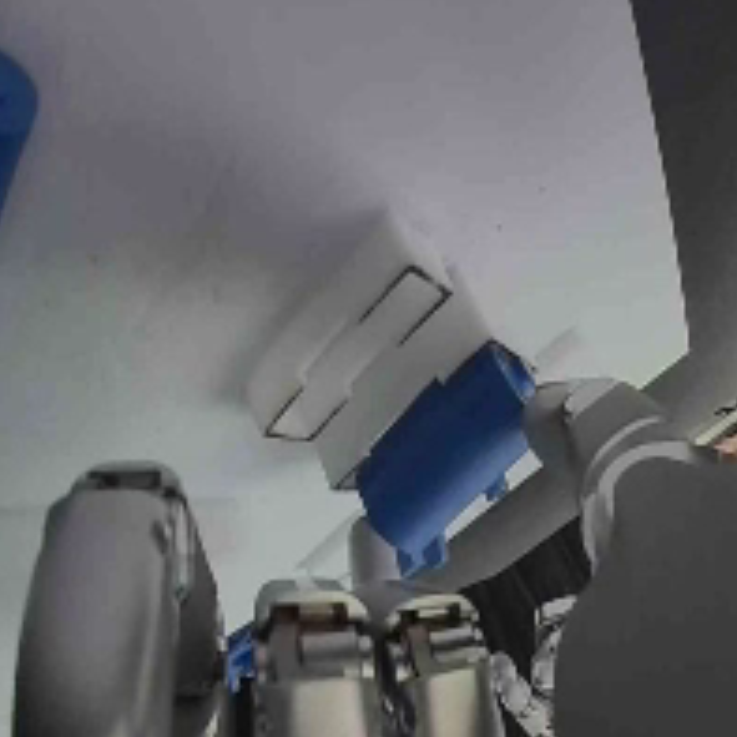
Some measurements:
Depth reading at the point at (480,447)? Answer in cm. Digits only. 13.5
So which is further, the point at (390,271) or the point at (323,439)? point at (323,439)
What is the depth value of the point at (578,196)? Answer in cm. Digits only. 13.6
